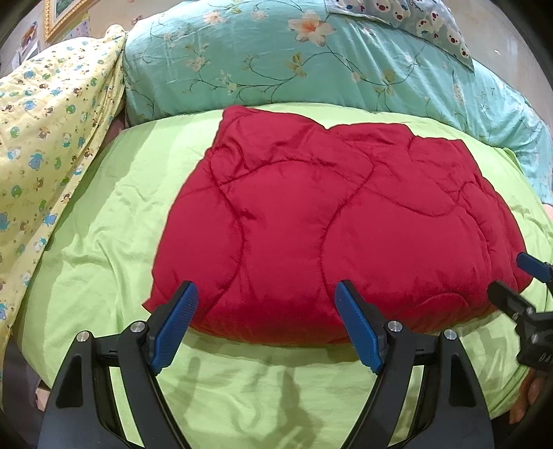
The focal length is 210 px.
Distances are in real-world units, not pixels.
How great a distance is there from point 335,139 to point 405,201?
123mm

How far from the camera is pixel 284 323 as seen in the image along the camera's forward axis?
5.49 inches

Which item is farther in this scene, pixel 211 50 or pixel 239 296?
pixel 211 50

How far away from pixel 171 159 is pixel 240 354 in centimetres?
39.0

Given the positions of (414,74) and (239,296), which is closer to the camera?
(239,296)

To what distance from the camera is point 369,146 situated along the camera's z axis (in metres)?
0.24

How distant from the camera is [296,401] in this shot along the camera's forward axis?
0.15 m

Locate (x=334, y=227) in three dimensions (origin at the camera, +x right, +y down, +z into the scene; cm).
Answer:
(5.3, 0.0, 16.2)

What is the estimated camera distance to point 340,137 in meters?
0.27

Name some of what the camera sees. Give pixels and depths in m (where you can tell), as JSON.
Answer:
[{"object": "red quilted garment", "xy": [321, 221], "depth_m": 0.165}, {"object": "turquoise floral duvet", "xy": [311, 69], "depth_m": 0.426}, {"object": "green bed sheet", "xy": [114, 221], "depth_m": 0.308}, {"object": "yellow animal-print blanket", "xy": [45, 137]}]

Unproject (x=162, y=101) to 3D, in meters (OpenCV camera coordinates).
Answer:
(-0.308, -0.372, 0.503)

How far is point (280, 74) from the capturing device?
442mm

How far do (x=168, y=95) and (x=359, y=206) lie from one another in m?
0.60

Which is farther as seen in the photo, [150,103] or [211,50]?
[150,103]

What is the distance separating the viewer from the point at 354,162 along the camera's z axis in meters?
0.21

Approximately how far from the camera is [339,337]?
147 millimetres

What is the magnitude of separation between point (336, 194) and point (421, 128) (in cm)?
51.2

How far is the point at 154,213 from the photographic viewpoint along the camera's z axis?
1.026ft
